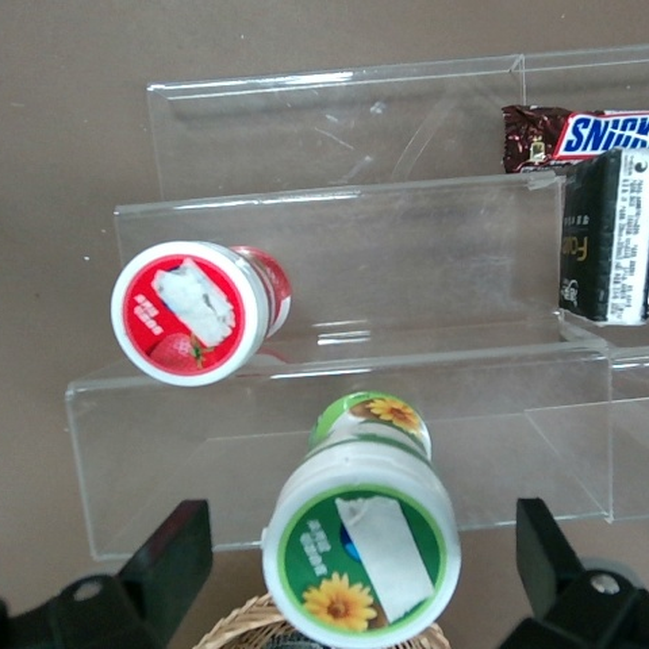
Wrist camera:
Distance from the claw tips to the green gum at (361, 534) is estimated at 1.5 cm.
